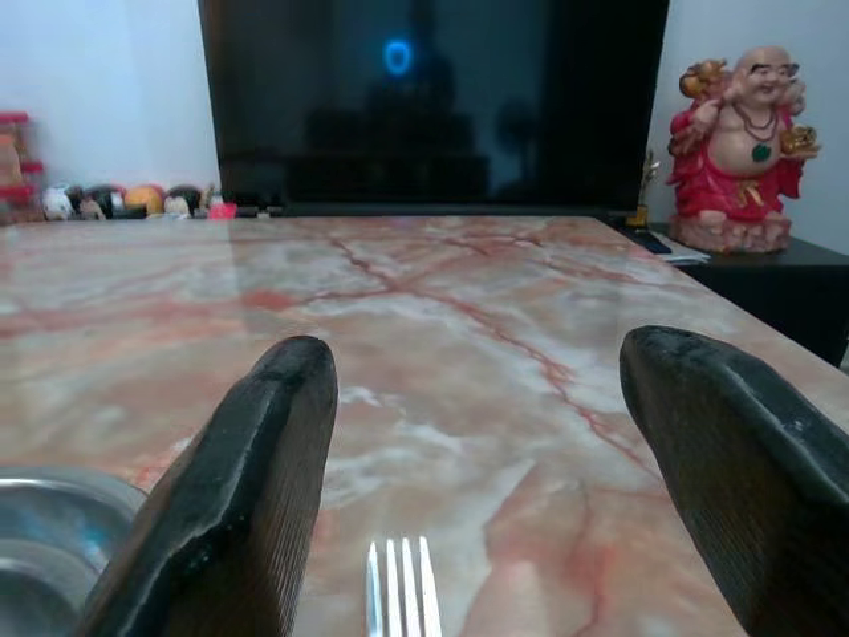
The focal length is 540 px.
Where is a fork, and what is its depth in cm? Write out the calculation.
Position in the image: (409, 601)
Endpoints: (366, 586), (435, 586)
Size in pixels = 435 - 366 = 69 px
True size ≈ 2.5 cm
Depth = focal length × true size / size in pixels = 540 × 2.5 / 69 = 19.6 cm
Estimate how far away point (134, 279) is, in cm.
54.6
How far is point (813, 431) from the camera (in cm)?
6.3
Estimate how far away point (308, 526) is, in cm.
8.3
